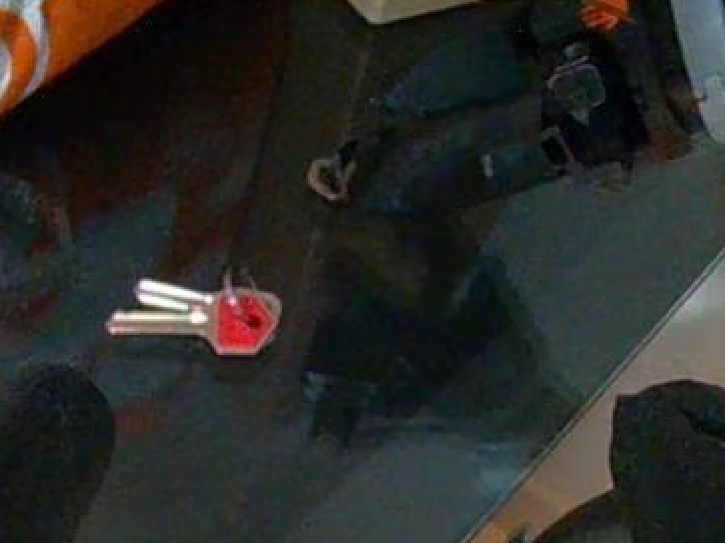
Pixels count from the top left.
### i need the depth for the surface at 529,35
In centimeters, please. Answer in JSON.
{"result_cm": 23.0}

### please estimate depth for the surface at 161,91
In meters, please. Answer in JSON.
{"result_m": 0.291}

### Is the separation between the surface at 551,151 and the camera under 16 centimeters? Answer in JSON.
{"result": false}

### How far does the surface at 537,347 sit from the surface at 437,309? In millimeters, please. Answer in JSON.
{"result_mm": 35}

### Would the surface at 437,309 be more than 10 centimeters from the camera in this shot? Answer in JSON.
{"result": true}

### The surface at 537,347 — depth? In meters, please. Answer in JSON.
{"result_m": 0.271}

